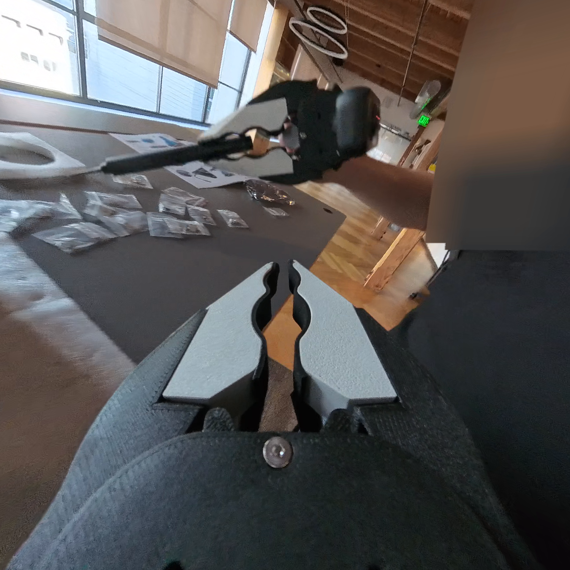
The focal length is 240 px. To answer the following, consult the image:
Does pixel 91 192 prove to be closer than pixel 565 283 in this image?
No

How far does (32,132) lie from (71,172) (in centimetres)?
17.4

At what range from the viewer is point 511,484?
0.157m

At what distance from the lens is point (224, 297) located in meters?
0.102

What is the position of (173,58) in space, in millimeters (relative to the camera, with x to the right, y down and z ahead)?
(-1705, -3472, 3659)

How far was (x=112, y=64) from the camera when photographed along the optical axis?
320.2 cm

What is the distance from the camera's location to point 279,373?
148.4cm

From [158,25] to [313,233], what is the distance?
4.667 meters

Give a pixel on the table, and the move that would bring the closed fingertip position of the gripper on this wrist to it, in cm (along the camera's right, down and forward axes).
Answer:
(160, 277), offset (-14.6, 0.6, 12.8)

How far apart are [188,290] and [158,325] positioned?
6.1 centimetres

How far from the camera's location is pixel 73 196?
33.4 cm

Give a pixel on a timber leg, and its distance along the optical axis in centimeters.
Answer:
(392, 262), 268.5 centimeters

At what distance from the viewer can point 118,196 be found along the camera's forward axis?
1.242 ft

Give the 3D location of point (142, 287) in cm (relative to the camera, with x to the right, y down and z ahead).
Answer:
(-15.5, 0.3, 25.9)

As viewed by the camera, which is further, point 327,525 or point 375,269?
point 375,269

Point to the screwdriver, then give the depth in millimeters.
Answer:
(160,158), 243 millimeters

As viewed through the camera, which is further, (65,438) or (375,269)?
(375,269)

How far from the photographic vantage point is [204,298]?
283 mm

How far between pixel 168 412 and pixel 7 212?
0.361 meters

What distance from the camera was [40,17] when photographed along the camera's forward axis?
2487 millimetres

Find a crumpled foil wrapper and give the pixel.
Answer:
[268,194]
